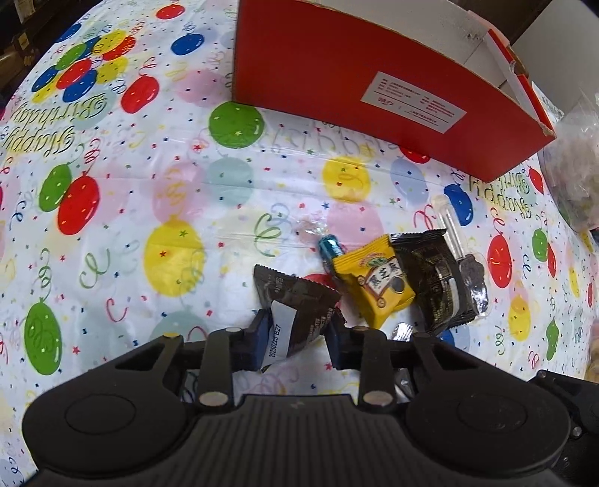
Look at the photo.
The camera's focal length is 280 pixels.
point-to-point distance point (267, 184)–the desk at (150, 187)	8.5 cm
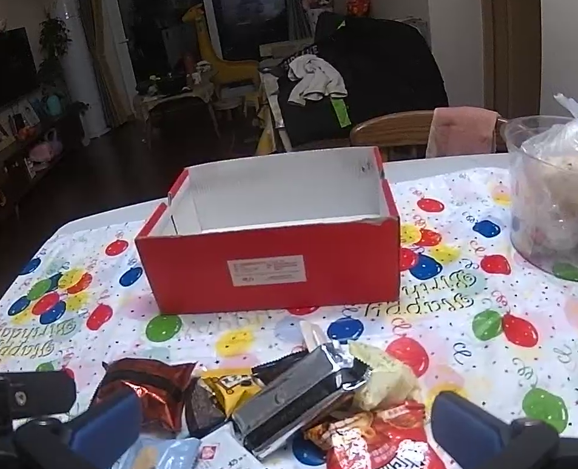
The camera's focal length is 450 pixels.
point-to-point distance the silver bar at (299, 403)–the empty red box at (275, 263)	17.1 cm
